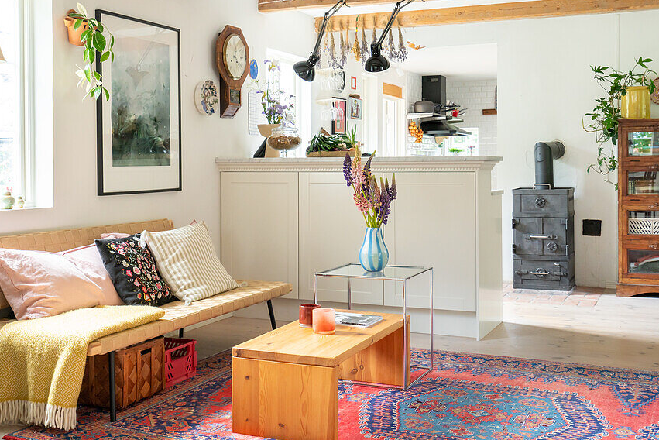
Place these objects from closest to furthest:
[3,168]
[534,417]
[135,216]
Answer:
[534,417], [3,168], [135,216]

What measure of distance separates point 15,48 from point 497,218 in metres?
3.33

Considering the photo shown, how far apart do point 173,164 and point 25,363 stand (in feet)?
7.28

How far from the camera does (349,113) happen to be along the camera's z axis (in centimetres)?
792

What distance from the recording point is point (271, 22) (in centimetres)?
649

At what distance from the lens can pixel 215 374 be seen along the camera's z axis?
161 inches

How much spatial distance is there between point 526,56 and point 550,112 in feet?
1.97

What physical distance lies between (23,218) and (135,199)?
989 mm

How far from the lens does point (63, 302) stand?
3.57 m

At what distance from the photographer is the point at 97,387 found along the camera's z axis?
3445mm

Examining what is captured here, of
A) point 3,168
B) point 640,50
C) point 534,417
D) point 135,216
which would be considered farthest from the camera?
point 640,50

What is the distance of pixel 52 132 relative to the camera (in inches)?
160

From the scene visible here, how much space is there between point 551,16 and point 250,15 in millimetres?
2704

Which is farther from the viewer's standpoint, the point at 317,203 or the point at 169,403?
the point at 317,203

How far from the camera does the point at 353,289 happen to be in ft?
17.5

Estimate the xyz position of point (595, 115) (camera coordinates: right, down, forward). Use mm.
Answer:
(2474, -973, 7122)

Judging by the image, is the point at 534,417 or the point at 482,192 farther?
the point at 482,192

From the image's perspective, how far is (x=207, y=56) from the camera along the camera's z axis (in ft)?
18.1

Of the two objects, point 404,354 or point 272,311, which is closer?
point 404,354

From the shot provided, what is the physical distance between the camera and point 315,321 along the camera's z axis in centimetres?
341

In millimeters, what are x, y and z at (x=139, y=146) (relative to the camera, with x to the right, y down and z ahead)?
(-1233, -479, 4793)

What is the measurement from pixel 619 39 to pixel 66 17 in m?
5.16

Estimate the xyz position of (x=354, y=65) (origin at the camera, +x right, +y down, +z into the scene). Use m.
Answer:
(0.27, -1.67, 8.11)
